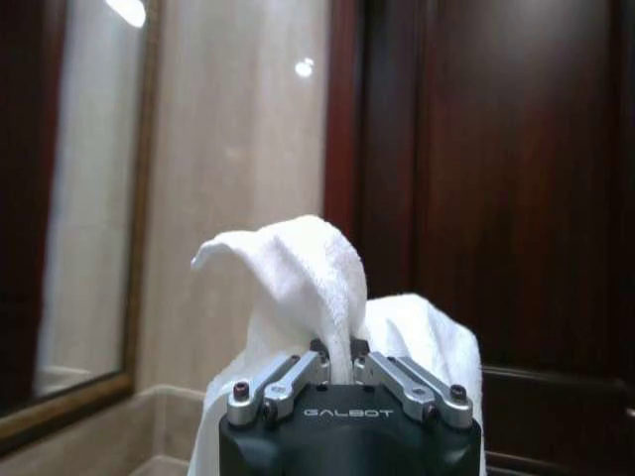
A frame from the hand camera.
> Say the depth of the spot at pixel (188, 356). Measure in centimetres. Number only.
81.7
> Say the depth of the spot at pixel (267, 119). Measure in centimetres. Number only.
81.4
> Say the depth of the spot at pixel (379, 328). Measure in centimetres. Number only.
22.4
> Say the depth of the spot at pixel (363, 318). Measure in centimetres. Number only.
21.9
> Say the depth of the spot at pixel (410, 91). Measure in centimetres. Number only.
81.4
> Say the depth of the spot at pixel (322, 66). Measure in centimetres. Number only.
79.0
